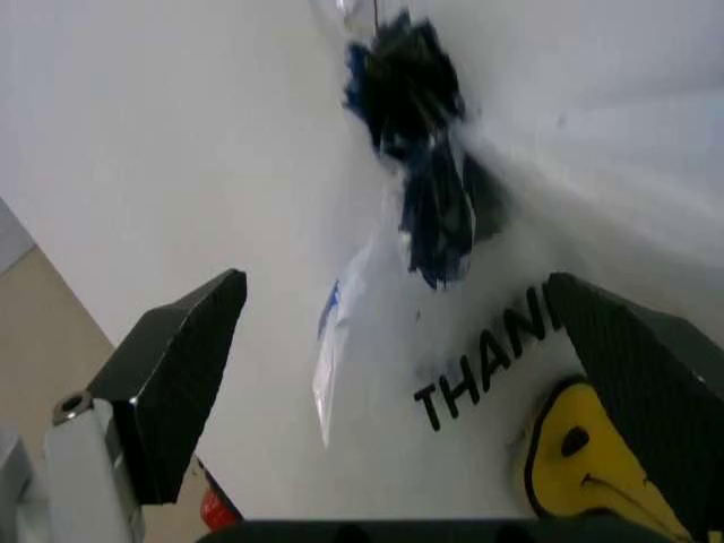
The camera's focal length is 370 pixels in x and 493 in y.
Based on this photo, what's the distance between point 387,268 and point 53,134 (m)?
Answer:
0.495 metres
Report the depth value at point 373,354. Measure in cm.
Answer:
22.1 centimetres
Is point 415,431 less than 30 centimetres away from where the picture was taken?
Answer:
yes
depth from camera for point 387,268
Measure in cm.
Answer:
20.6 centimetres
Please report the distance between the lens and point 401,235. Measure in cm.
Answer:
19.0 centimetres
